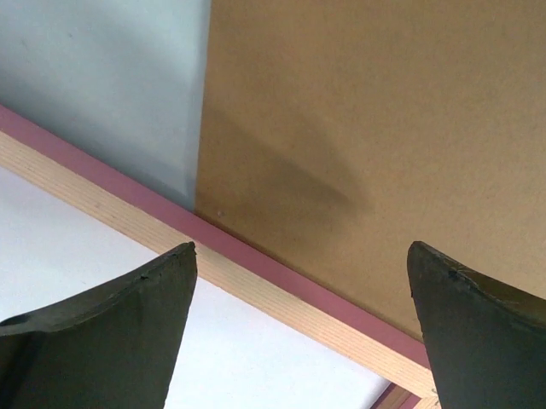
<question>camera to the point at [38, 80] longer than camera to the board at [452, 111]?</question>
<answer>Yes.</answer>
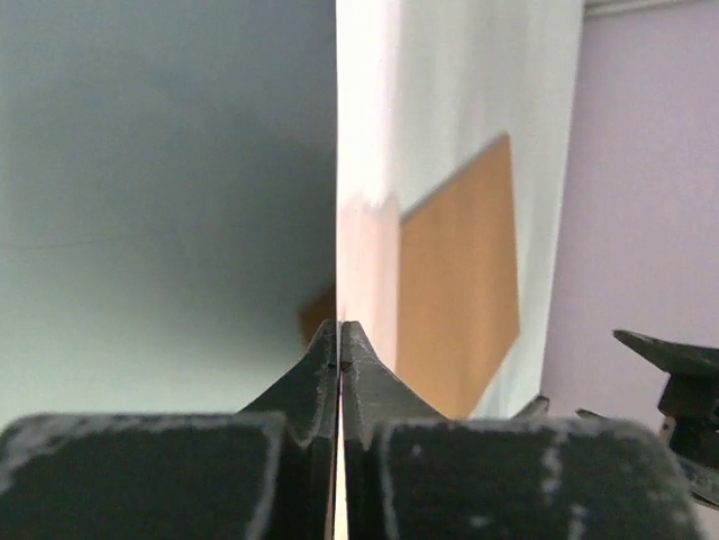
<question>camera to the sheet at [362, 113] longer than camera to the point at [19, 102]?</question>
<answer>Yes.</answer>
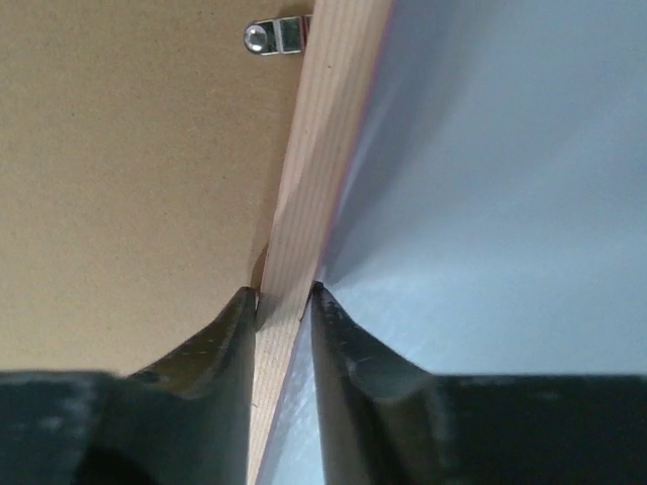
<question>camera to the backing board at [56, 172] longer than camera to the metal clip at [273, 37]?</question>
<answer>Yes.</answer>
